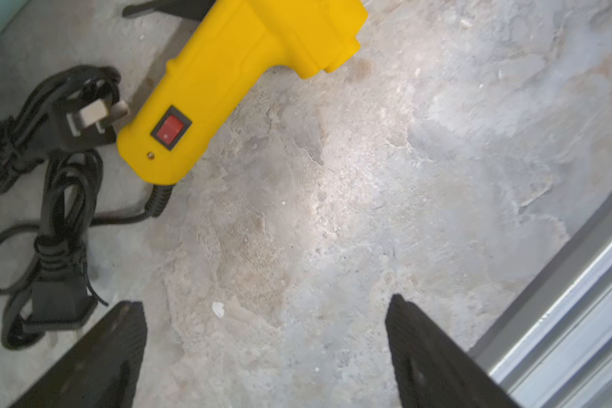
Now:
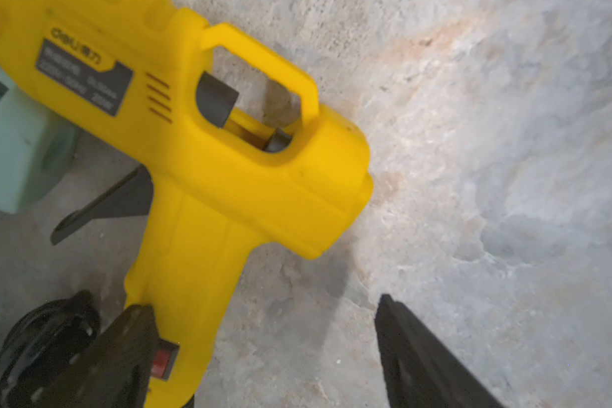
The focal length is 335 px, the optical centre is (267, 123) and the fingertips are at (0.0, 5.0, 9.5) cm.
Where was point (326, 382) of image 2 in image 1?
[269, 219]
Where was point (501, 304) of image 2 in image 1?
[406, 186]
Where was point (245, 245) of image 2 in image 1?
[268, 57]
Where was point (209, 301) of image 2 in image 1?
[223, 95]
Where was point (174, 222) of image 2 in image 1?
[228, 19]
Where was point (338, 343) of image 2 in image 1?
[288, 187]
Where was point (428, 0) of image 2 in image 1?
out of view
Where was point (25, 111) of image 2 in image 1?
out of view
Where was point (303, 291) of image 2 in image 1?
[277, 135]
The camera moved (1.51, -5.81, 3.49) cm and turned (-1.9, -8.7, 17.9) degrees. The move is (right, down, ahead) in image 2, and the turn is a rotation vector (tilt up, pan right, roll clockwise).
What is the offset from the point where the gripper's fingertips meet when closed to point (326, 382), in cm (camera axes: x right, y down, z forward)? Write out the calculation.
In image 1: (269, 219)
Lens distortion: small
With the camera's turn undone = (269, 219) rotated by (1.9, 8.7, -17.9) degrees = (347, 196)
Parallax in y = 196 - 382 = -186 px
Pixels from centre = 196 - 123 = 73 px
Depth = (focal length × move down - pixels from centre × move ahead) / parallax = (335 × (-5.81) - 73 × 3.49) / (-186) = (-1946.35 - 254.77) / (-186) = -2201.12 / (-186) = 11.8 cm
Right of the camera ≈ 2.1 cm
Down from the camera ≈ 8.5 cm
Offset = (right, down, depth) - fingertips = (2.1, 8.5, 11.8) - (0.0, 5.0, 9.5) = (2.1, 3.5, 2.3) cm
If I closed now, would that point be between the fingertips? no
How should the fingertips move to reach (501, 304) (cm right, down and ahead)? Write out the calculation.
In image 1: (406, 186)
Lens distortion: small
With the camera's turn undone = (406, 186) rotated by (1.9, 8.7, -17.9) degrees = (481, 122)
Parallax in y = 122 - 304 = -182 px
Pixels from centre = 122 - 123 = -1 px
Depth = (focal length × move down - pixels from centre × move ahead) / parallax = (335 × (-5.81) - (-1) × 3.49) / (-182) = (-1946.35 - (-3.49)) / (-182) = -1942.86 / (-182) = 10.7 cm
Right of the camera ≈ 7.5 cm
Down from the camera ≈ 5.4 cm
Offset = (right, down, depth) - fingertips = (7.5, 5.4, 10.7) - (0.0, 5.0, 9.5) = (7.5, 0.4, 1.2) cm
If I closed now, would that point be between the fingertips? no
